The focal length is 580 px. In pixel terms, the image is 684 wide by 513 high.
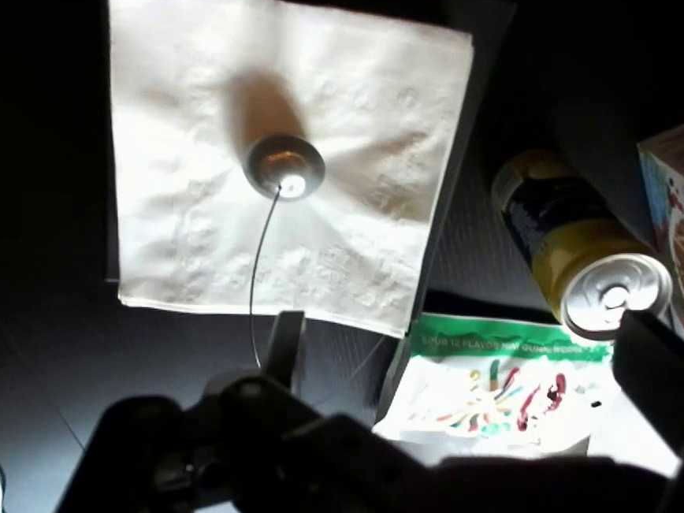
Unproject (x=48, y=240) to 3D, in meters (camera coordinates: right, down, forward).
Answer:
(-0.211, -0.011, 0.420)

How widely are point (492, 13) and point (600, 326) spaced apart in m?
0.174

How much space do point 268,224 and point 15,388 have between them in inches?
12.59

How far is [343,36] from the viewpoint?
26.6cm

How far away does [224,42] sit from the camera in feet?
0.871

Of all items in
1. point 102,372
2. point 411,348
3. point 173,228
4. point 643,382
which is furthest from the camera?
point 102,372

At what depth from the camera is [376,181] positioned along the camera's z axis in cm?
29.9

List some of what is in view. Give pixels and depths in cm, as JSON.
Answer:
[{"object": "weight", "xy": [275, 165], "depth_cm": 27.9}, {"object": "napkins", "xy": [184, 143], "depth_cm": 28.7}]

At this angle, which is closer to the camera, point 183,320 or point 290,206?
point 290,206

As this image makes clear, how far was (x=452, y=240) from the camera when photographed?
42.7cm

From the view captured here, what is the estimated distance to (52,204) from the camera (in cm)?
40.6

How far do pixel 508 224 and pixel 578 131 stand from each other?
0.087 metres

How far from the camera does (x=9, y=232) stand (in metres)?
0.417

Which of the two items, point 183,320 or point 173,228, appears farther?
point 183,320

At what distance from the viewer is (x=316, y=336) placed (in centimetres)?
47.1

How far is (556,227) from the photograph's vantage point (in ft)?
1.001

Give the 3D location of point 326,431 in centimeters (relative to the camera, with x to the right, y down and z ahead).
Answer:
(-0.2, 2.9, 9.4)

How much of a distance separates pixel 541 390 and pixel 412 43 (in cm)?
33.7
